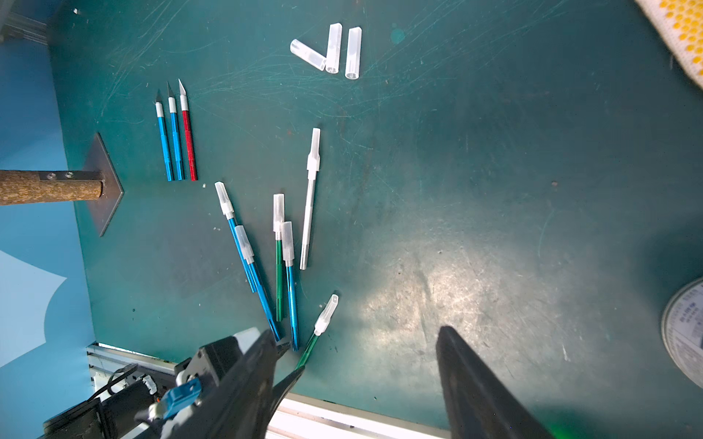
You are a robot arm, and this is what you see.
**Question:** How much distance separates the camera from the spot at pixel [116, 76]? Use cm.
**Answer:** ~42.9 centimeters

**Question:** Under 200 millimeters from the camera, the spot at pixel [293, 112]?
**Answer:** No

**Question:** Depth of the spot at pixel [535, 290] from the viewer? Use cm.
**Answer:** ~18.6 centimeters

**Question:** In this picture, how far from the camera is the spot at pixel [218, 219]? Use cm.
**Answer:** ~34.2 centimeters

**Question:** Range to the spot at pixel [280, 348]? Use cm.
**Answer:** ~30.4 centimeters

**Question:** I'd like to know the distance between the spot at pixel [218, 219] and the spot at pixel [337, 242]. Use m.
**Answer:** ~0.191 meters

